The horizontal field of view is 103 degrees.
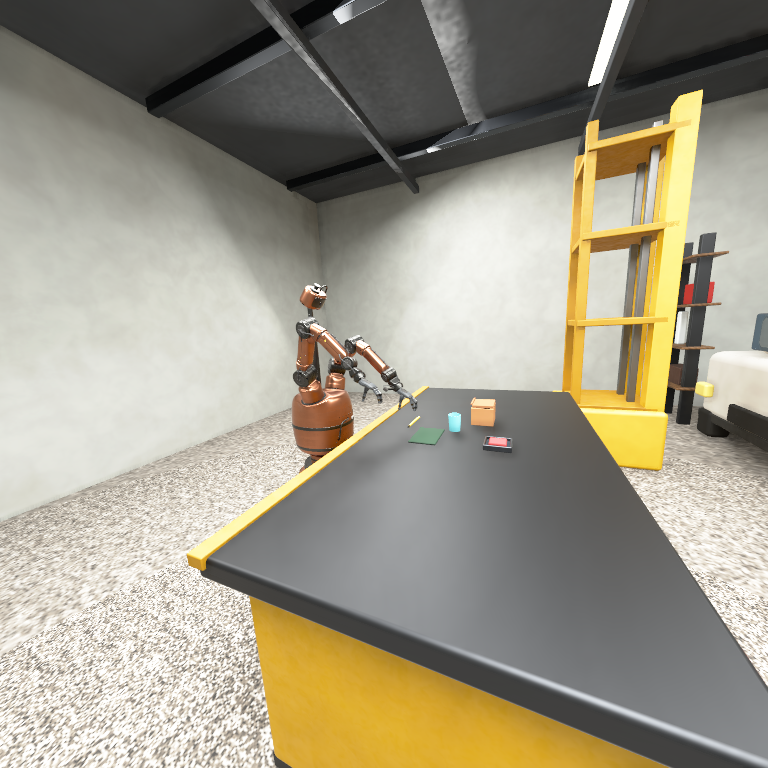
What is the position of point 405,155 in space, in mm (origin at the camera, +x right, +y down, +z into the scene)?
(310, -3296, 4408)

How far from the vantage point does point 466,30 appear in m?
2.76

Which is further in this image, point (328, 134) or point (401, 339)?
point (401, 339)

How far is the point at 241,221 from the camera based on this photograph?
183.91 inches

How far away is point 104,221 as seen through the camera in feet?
10.29

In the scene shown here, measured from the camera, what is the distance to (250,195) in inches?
189.51

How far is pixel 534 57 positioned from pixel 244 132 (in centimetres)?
345.6

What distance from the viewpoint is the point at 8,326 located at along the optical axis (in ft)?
8.42

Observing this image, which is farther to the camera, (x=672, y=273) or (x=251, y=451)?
(x=251, y=451)

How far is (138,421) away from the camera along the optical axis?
11.370 ft

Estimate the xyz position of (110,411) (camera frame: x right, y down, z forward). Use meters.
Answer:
(-2.886, 0.290, 3.224)

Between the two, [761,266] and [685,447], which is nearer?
[685,447]

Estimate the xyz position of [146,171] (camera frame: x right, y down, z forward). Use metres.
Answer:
(-2.701, -2.417, 3.476)

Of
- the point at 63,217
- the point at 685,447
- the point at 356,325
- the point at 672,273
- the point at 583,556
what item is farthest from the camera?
the point at 356,325

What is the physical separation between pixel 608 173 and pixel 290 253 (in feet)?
15.69

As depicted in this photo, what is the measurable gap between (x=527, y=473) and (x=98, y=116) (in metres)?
4.95

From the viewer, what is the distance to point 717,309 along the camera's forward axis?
4259 millimetres

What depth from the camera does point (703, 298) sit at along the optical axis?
3.55 m

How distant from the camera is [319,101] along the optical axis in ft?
11.53

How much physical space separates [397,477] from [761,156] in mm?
6263

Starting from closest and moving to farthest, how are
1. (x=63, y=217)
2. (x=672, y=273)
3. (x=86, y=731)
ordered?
1. (x=86, y=731)
2. (x=672, y=273)
3. (x=63, y=217)

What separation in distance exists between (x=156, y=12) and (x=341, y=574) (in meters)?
4.22

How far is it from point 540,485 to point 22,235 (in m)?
4.29
